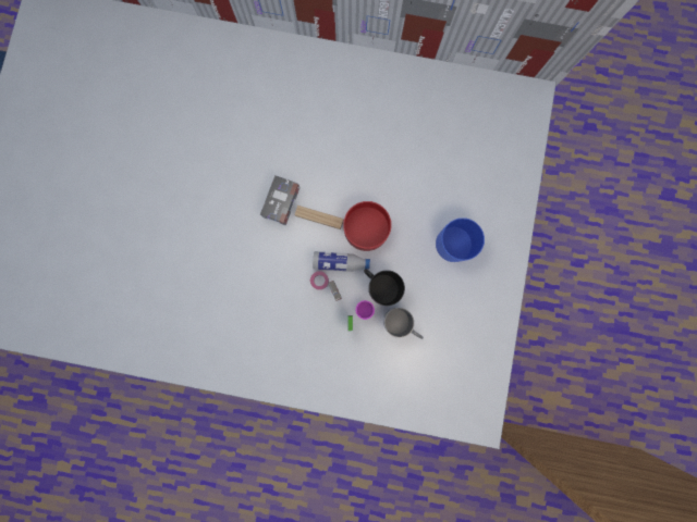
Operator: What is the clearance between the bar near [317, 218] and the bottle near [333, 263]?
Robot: Roughly 7 centimetres.
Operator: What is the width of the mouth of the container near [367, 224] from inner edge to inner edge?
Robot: Roughly 13 centimetres.
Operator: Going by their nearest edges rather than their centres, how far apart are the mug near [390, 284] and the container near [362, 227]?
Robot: Roughly 6 centimetres.
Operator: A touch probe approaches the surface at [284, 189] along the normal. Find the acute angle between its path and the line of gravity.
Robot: Roughly 0°.
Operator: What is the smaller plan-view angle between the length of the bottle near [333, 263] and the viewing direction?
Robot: Roughly 86°.
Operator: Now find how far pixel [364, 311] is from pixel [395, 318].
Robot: Roughly 9 centimetres.
